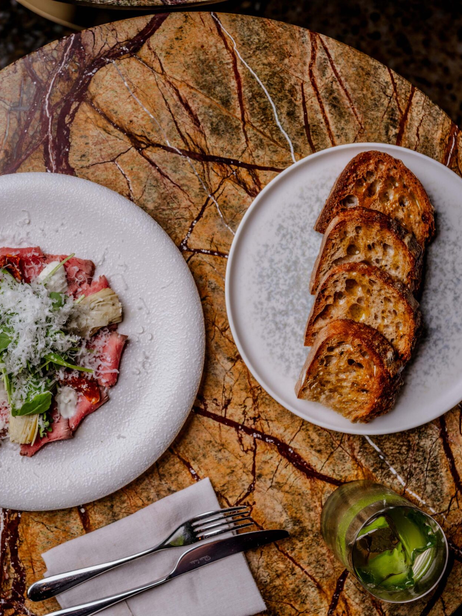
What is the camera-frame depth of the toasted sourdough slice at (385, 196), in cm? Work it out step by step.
Edge pixels: (314, 225), (435, 224)
Actual size parallel to the image plane ≈ 10.3 cm
Size in pixels = √((435 - 314)² + (225 - 224)²) = 121 px
Focal length ≈ 990 px
Distance = focal length × actual size / size in pixels = 990 × 10.3 / 121 = 84.3 cm
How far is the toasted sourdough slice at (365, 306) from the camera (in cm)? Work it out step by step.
Edge pixels: (313, 306), (420, 326)
Actual size parallel to the image plane ≈ 9.3 cm
Size in pixels = √((420 - 313)² + (326 - 306)²) = 109 px
Distance = focal length × actual size / size in pixels = 990 × 9.3 / 109 = 84.5 cm
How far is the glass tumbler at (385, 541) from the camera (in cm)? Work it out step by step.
Edge pixels: (339, 486), (431, 589)
Actual size parallel to the image plane ≈ 11.3 cm
Size in pixels = √((431 - 339)² + (589 - 486)²) = 138 px
Distance = focal length × actual size / size in pixels = 990 × 11.3 / 138 = 81.1 cm
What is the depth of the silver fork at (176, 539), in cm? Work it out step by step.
Edge pixels: (26, 592), (250, 511)
Actual size parallel to the image plane ≈ 20.3 cm
Size in pixels = √((250 - 26)² + (592 - 511)²) = 238 px
Distance = focal length × actual size / size in pixels = 990 × 20.3 / 238 = 84.4 cm
